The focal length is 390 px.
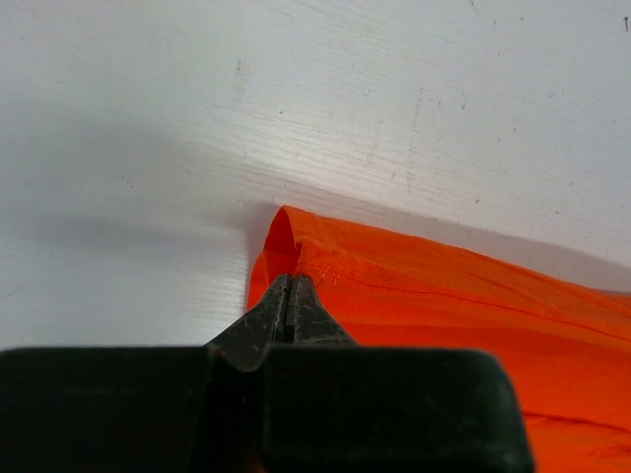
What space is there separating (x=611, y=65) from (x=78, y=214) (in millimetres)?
360

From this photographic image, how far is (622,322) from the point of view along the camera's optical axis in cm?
29.2

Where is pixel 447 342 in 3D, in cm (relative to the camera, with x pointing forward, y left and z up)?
(25.4, -9.1, -6.7)

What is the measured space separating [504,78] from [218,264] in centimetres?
21.8

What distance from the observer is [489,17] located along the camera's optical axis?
240 millimetres

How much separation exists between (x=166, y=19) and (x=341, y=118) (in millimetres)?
105

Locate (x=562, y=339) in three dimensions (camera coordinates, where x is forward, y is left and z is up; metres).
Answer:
(0.286, -0.190, -0.074)

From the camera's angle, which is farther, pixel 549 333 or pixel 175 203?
pixel 549 333

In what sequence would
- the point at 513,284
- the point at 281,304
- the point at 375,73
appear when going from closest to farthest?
1. the point at 281,304
2. the point at 375,73
3. the point at 513,284

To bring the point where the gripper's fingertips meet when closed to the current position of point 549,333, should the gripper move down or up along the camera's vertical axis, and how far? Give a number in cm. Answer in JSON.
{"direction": "down", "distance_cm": 5.0}

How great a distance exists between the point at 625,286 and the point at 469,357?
37.9cm

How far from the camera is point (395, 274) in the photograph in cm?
20.6

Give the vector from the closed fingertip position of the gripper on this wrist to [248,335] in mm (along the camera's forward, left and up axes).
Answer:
(-62, 8, -5)

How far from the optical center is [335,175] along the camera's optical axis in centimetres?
23.2

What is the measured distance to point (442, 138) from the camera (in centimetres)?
24.7

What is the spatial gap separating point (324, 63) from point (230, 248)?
0.118 meters

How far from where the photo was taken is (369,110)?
230mm

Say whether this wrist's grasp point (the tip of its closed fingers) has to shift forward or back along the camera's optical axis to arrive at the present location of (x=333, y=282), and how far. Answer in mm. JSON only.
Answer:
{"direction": "forward", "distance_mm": 41}

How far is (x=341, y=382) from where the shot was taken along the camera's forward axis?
0.032 metres

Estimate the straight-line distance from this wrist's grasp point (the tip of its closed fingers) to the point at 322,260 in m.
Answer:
0.035

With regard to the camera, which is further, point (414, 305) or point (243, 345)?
point (414, 305)

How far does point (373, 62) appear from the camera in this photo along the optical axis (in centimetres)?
22.5

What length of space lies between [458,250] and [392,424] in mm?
250

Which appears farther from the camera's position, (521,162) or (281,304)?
(521,162)

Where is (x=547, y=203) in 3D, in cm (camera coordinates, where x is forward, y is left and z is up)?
(27.9, -17.5, 2.7)

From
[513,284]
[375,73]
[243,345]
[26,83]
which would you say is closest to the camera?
[243,345]

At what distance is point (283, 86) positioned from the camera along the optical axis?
214 millimetres
